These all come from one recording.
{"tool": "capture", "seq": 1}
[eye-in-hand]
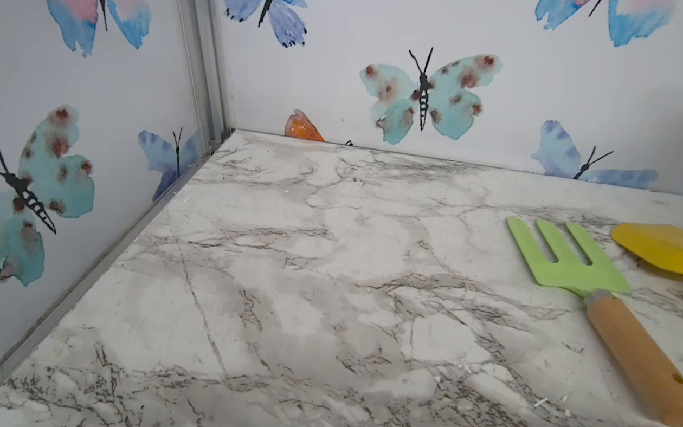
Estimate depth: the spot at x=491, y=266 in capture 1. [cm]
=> 32.2
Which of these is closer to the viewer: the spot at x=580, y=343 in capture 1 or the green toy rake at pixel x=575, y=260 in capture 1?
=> spot at x=580, y=343 in capture 1
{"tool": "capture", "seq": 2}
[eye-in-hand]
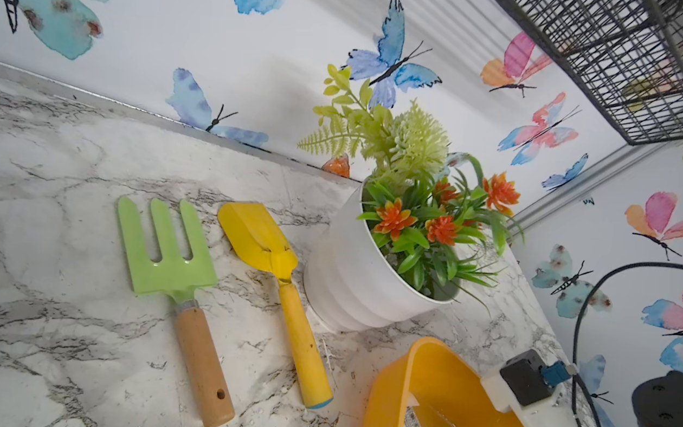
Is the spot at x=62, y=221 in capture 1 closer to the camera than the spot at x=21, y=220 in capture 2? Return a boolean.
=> False
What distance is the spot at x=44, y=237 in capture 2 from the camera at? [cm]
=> 24.2
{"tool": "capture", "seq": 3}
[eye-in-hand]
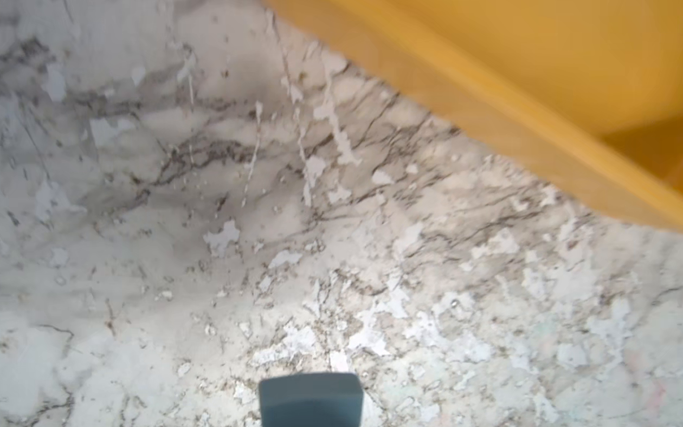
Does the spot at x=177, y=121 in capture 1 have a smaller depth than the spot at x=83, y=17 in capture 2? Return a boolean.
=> False
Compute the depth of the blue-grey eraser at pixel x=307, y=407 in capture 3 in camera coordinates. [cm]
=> 8.1
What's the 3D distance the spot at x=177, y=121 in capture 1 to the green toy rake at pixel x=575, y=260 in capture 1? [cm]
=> 44.4
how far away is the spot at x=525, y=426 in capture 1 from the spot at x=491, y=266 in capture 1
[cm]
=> 12.7
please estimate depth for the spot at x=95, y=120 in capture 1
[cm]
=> 33.2
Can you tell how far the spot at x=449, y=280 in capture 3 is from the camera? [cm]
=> 17.5
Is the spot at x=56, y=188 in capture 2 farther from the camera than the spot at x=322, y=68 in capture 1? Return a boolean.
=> False
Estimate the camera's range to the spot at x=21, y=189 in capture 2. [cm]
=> 24.9
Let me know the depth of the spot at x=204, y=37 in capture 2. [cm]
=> 36.3
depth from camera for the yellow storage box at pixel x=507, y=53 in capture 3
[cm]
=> 16.5
